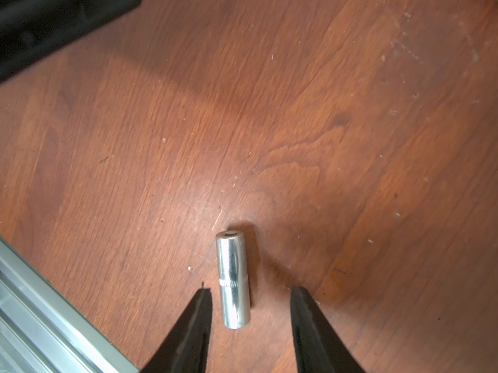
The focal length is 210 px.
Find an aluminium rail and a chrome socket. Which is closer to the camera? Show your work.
Aluminium rail: pixel (26, 306), depth ~ 18.8 cm
Chrome socket: pixel (233, 279), depth ~ 11.8 cm
Depths: 11.8 < 18.8
Closer: chrome socket
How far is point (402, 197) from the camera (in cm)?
10.8
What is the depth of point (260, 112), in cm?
12.5
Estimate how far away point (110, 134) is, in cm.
15.5
